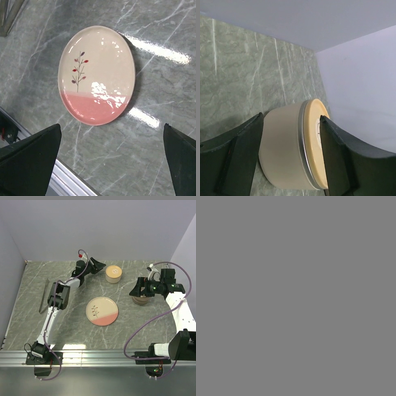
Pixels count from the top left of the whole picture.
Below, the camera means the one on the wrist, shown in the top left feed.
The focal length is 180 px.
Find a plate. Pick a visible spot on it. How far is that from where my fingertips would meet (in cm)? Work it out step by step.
Where the fingertips would meet: at (110, 128), depth ≈ 14.9 cm
Plate: at (97, 73), depth ≈ 38.3 cm
Forward = object depth − fingertip depth = 38.3 − 14.9 = 23.4 cm
Right of the fingertips ≈ -3.7 cm
Down from the fingertips ≈ -8.9 cm
Distance = √(forward² + right² + down²) = √(23.4² + (-3.7)² + (-8.9)²) = 25.3 cm
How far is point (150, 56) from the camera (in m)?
0.328
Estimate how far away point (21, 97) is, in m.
0.551
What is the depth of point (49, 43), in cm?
46.6
